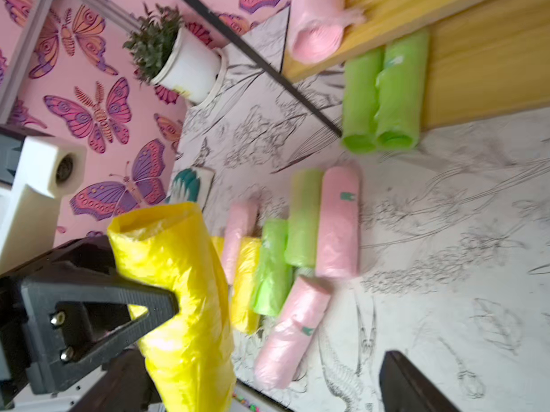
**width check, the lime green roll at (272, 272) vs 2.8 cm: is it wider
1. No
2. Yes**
2.

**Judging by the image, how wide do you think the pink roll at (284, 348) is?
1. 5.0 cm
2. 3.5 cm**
1.

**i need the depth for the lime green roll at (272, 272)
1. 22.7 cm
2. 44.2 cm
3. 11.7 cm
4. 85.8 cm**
2.

